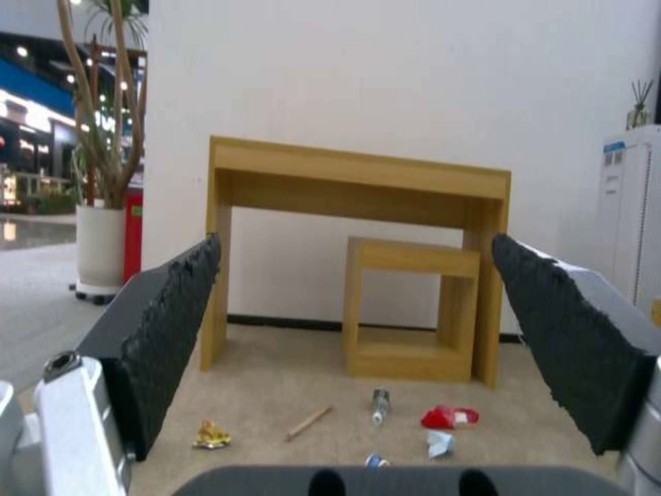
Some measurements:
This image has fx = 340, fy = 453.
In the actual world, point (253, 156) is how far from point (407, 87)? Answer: 109.9 cm
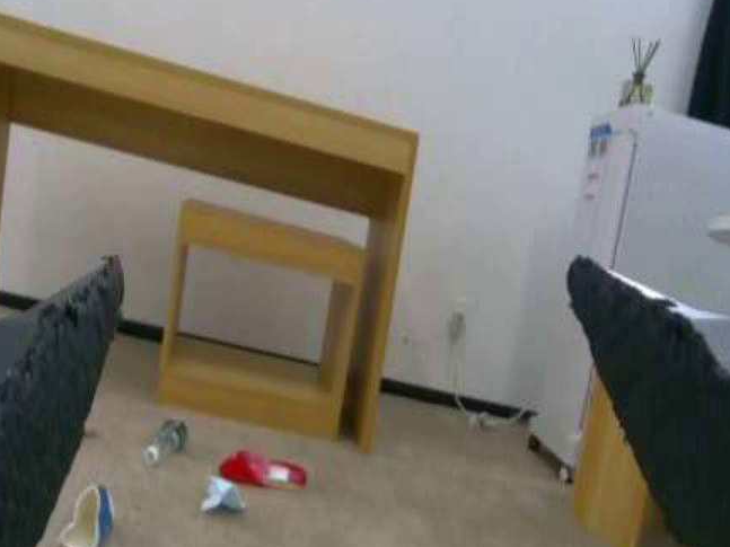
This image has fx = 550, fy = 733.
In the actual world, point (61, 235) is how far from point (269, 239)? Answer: 95.3 cm
